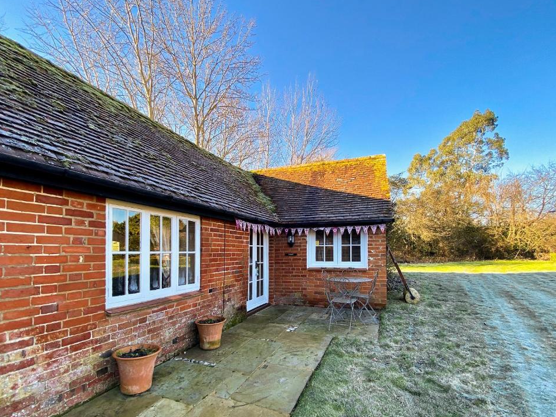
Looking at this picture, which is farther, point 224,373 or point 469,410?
point 224,373

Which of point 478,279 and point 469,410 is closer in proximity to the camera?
point 469,410

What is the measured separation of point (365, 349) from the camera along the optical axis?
4628 millimetres

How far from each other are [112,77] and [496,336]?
16919 millimetres

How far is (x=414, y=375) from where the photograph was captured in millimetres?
3711

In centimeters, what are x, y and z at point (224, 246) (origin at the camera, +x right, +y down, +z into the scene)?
(-117, 84, 582)

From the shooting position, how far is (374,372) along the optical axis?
3803mm

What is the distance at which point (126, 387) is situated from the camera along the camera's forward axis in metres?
3.13

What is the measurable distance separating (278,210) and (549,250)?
23.3 m

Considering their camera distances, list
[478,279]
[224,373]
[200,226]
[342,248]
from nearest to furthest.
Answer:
1. [224,373]
2. [200,226]
3. [342,248]
4. [478,279]

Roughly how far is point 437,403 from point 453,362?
140 centimetres

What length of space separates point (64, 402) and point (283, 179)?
8479 mm

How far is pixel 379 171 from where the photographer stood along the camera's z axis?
909cm

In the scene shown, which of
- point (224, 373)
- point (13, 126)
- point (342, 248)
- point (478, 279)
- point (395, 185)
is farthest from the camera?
point (395, 185)

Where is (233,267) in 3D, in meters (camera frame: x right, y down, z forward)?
(-1.03, 1.38, 6.12)

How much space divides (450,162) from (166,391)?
29.5 m

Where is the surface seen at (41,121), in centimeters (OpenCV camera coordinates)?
(-296, -108, 331)

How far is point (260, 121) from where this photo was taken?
17.6 metres

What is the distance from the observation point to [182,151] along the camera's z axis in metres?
6.81

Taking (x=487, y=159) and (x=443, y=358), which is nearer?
(x=443, y=358)

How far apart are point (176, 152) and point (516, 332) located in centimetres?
847

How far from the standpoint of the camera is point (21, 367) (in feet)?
8.03

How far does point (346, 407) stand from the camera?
297 centimetres
